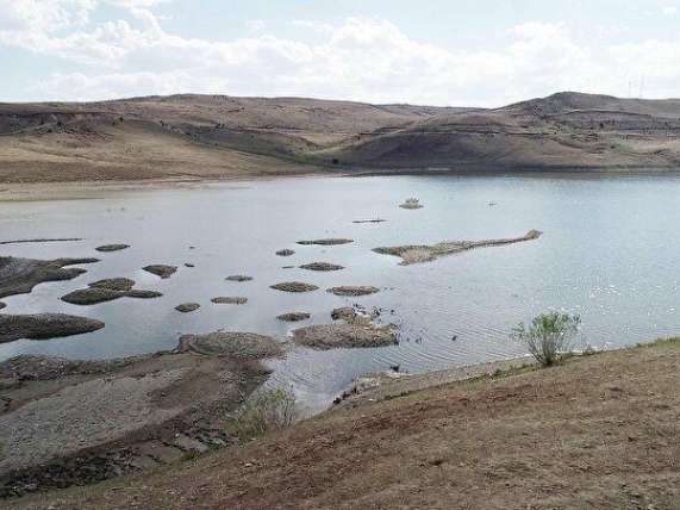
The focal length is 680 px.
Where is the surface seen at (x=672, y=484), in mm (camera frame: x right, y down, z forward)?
(4775, 3301, 9991)

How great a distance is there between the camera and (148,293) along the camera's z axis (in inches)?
1329

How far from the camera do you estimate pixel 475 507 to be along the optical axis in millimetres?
9808

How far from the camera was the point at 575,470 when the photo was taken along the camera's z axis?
10635 millimetres

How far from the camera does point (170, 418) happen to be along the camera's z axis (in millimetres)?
19068

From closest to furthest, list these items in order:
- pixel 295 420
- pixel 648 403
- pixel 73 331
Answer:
pixel 648 403, pixel 295 420, pixel 73 331

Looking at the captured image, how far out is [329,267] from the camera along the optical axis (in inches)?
1575

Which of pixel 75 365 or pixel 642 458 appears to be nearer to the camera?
pixel 642 458

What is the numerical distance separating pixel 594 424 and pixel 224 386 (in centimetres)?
1254

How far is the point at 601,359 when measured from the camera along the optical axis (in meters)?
17.7

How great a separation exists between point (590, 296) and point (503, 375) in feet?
53.4

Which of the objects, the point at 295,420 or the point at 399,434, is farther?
the point at 295,420

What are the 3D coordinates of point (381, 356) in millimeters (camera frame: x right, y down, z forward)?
(1508, 3709, 24796)

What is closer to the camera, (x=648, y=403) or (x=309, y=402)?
(x=648, y=403)

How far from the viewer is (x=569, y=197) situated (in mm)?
75267

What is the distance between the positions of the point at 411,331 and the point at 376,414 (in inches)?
499

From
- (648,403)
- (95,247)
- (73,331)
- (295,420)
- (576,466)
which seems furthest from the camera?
(95,247)

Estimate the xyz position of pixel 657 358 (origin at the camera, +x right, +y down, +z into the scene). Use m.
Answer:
(7.61, 2.47, 16.63)

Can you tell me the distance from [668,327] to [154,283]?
81.4 feet

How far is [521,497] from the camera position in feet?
32.6

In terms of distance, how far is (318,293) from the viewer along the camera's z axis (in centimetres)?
3408

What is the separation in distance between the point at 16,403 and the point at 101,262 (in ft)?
72.1

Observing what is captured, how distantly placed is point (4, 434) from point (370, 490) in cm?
1190
